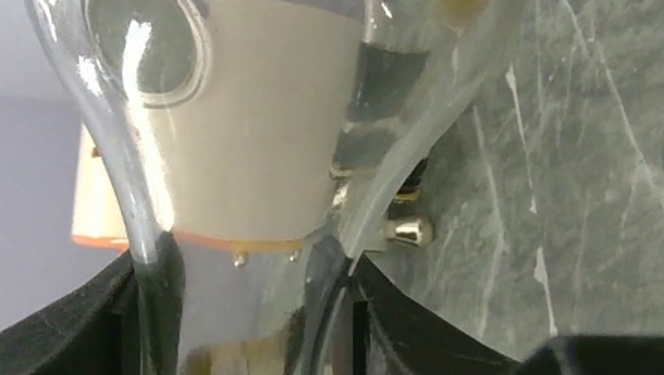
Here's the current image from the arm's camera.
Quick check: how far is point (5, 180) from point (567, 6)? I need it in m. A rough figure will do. That's roughly 0.67 meters.
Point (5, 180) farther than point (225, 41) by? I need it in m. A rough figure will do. Depth difference is 0.68 meters.
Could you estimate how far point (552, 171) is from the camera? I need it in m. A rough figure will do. Roughly 0.38 meters from the viewpoint.
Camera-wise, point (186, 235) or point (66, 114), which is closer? Point (186, 235).
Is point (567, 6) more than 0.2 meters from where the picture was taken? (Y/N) Y
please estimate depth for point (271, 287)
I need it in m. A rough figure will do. About 0.11 meters.
